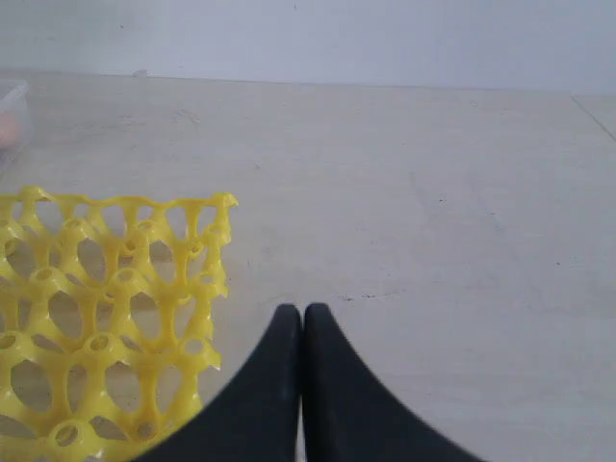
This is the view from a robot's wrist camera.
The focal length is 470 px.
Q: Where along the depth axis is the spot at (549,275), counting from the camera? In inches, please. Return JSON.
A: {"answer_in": 14.6}
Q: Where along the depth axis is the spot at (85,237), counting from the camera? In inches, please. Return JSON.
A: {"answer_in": 12.6}
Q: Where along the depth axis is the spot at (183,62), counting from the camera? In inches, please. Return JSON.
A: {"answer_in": 25.6}
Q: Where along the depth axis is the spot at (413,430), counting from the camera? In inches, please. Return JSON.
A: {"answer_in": 2.6}
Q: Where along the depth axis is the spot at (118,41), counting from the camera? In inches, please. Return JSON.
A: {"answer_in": 25.0}
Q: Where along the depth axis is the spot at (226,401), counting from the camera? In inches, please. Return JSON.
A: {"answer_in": 3.0}
